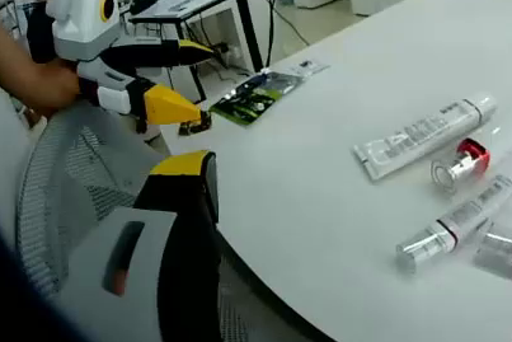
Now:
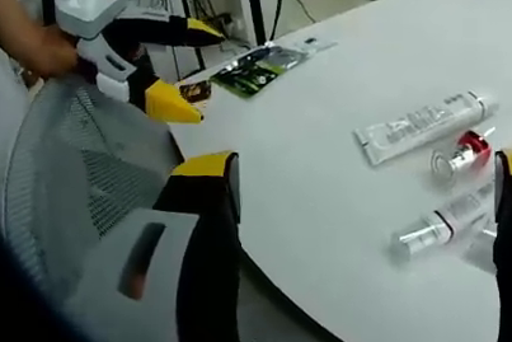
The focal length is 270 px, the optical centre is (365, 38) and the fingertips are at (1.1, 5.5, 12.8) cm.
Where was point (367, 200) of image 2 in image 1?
[370, 214]
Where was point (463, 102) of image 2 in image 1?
[458, 110]
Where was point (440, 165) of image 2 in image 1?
[440, 175]
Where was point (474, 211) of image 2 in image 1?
[476, 217]
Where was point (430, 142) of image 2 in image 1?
[429, 153]
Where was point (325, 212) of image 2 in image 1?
[329, 230]
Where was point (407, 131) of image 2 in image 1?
[405, 145]
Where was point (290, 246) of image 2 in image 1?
[296, 264]
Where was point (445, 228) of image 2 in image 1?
[448, 235]
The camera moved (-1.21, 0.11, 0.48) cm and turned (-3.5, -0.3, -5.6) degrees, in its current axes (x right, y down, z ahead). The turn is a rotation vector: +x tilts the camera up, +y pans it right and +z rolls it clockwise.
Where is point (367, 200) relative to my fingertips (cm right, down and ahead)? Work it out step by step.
Same point in image 1: (370, 214)
Lens distortion: too large to triangulate
Estimated depth ≈ 22.6 cm
Right of the camera ≈ 0.2 cm
Down from the camera ≈ 15.6 cm
From the fingertips = (right, down, depth) − fingertips = (0.2, 15.6, 22.6) − (1.1, 5.5, 12.8) = (-0.9, 10.1, 9.8) cm
If I closed now, would that point be between the fingertips? no
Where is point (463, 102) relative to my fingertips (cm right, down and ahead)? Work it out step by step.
Same point in image 1: (458, 110)
Lens distortion: small
Without the rotation = (458, 110) rotated by (3.5, 0.3, 5.6) degrees = (452, 101)
Shift in x = 452 − 463 = -11 px
Pixels from centre = 452 − 365 = 87 px
Depth = (focal length × move right − pixels from centre × move ahead) ÷ shift = (270 × (-1.21) − 87 × 0.48) ÷ (-11) = (-326.7 − 41.76) ÷ (-11) = -368.46 ÷ (-11) = 33.5 cm
Right of the camera ≈ 13.0 cm
Down from the camera ≈ 8.5 cm
From the fingertips = (right, down, depth) − fingertips = (13.0, 8.5, 33.5) − (1.1, 5.5, 12.8) = (11.9, 3.0, 20.7) cm
If I closed now, would that point be between the fingertips? no
